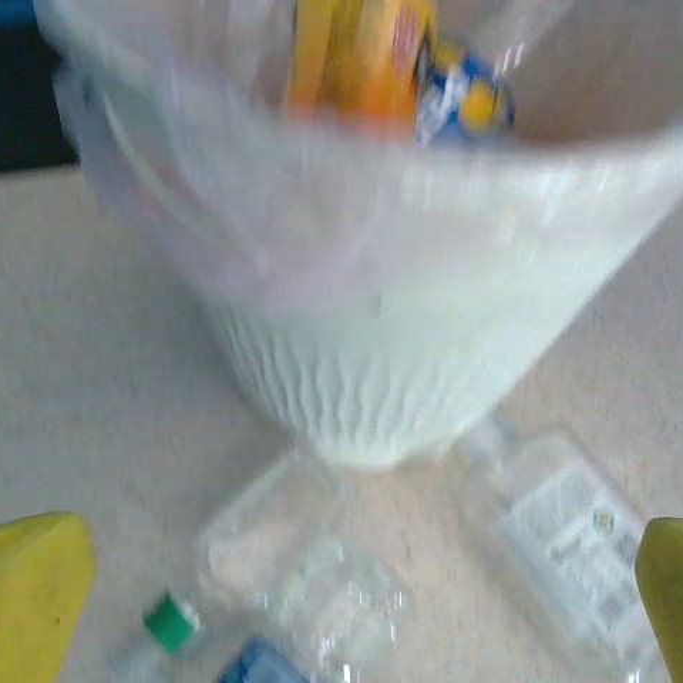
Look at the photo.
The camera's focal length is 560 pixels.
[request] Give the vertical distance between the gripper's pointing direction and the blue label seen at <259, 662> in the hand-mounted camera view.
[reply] Down: 202 millimetres.
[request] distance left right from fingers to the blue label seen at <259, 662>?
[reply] Left: 52 millimetres.
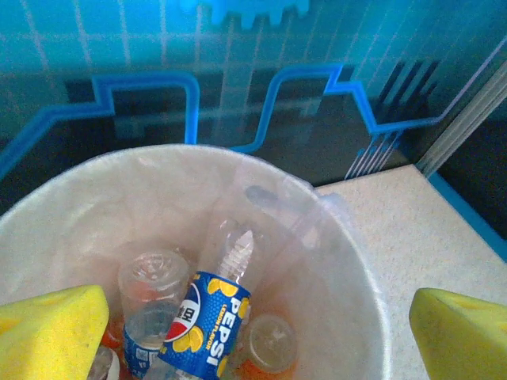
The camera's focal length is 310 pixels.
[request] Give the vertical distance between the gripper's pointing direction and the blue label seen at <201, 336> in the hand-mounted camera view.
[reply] Down: 144 millimetres.
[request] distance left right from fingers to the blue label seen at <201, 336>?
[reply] Left: 45 millimetres.
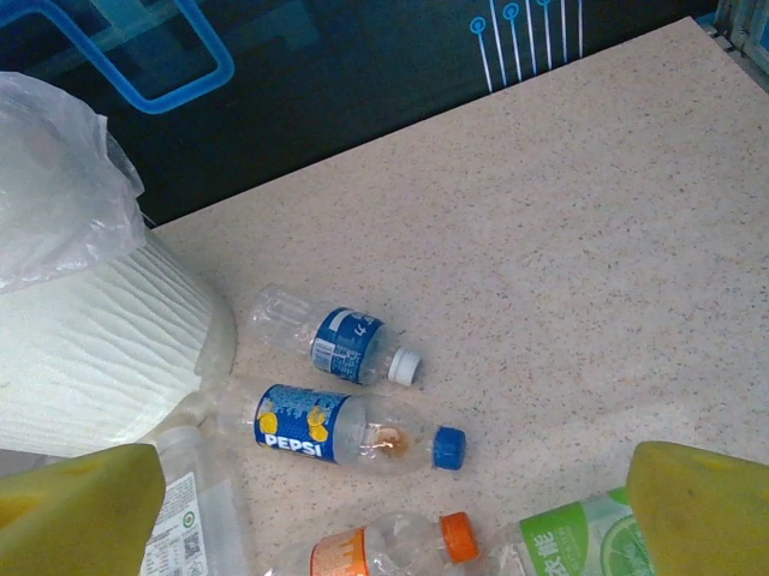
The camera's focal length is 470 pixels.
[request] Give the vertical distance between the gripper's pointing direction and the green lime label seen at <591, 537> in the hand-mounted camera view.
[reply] Down: 179 millimetres.
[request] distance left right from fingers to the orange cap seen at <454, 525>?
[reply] Right: 45 millimetres.
